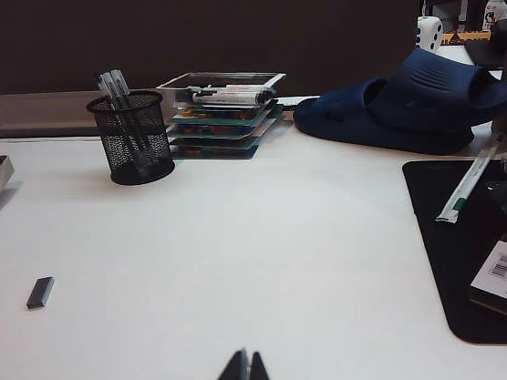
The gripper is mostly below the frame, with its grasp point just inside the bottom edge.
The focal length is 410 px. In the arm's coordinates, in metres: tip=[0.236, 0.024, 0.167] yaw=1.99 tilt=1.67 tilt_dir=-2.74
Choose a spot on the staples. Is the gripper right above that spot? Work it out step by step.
Staples: at (40, 292)
Spot straight below the gripper: below the picture
Error right in the picture ≈ -0.212 m
Error up in the picture ≈ 0.209 m
Picture right, in the arm's axes = (cos(yaw), sin(yaw)) = (cos(1.99), sin(1.99)) = (-0.407, 0.913)
Picture up, in the arm's axes = (-sin(yaw), cos(yaw)) = (-0.913, -0.407)
Move = error right × picture right + error up × picture up = -0.212 × (-0.407, 0.913) + 0.209 × (-0.913, -0.407) = (-0.105, -0.279) m
New position = tip + move = (0.236, 0.024) + (-0.105, -0.279) = (0.131, -0.255) m
Distance to move = √((-0.105)² + (-0.279)²) = 0.298 m
Lined up (within 0.02 m)? 0.298 ≥ 0.02, so no
